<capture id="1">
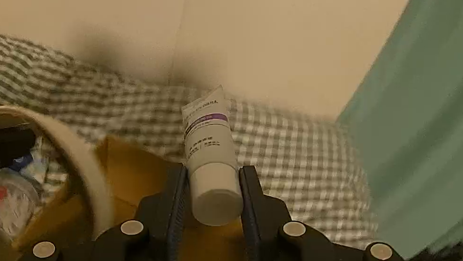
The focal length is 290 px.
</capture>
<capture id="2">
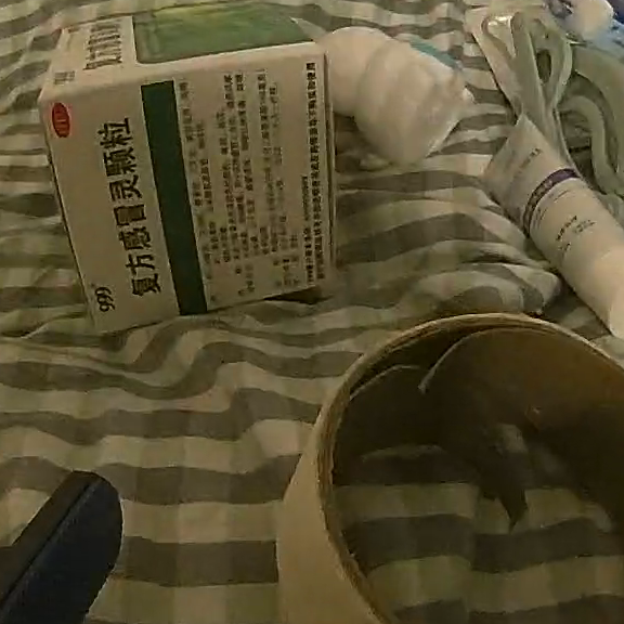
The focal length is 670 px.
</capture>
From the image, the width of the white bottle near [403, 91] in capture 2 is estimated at 3.6 centimetres.
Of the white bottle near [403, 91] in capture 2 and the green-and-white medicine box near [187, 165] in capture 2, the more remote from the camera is the white bottle.
